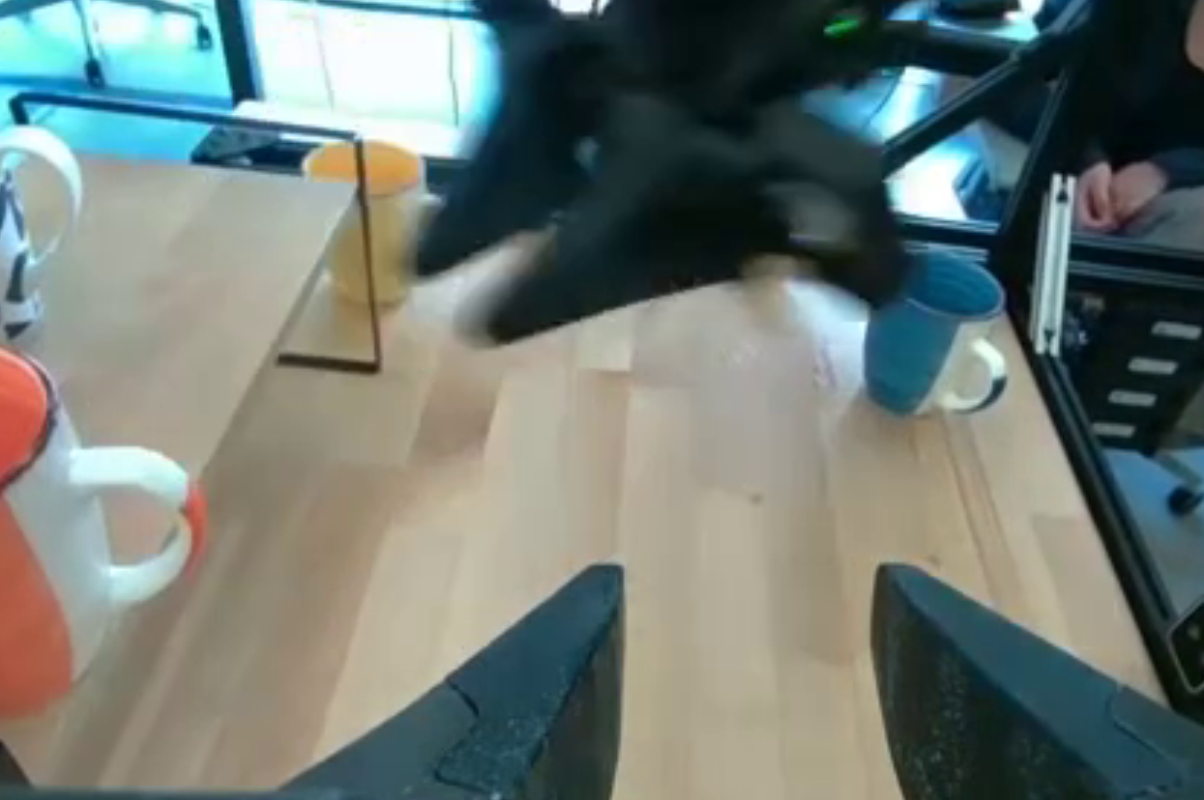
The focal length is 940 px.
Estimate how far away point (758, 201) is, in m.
0.250
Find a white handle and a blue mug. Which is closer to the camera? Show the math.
White handle: at (105, 468), depth ≈ 28.2 cm
Blue mug: at (929, 355), depth ≈ 65.2 cm
Compare the depths: 28.2 < 65.2
Closer: white handle
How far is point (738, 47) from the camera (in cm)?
25.5
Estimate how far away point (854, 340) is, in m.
0.772
